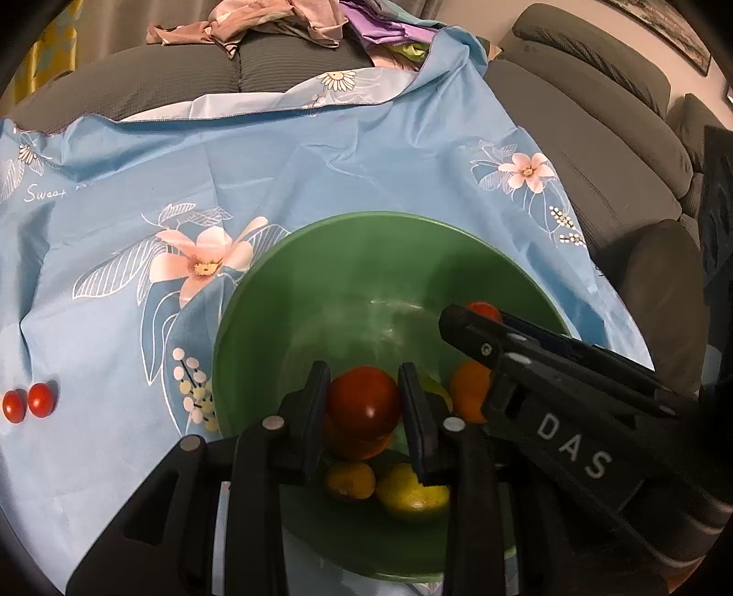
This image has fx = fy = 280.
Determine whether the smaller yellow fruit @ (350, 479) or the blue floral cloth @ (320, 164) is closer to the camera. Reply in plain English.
Between the blue floral cloth @ (320, 164) and the smaller yellow fruit @ (350, 479), the nearer to the camera turns out to be the smaller yellow fruit.
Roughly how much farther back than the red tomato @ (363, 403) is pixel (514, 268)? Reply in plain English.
Relative to the camera, pixel (514, 268) is deeper than the red tomato @ (363, 403) by 8.2 cm.
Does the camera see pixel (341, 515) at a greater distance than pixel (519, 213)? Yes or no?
No
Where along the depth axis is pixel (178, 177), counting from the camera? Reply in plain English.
Relative to the camera, pixel (178, 177) sits at a depth of 27.0 cm.
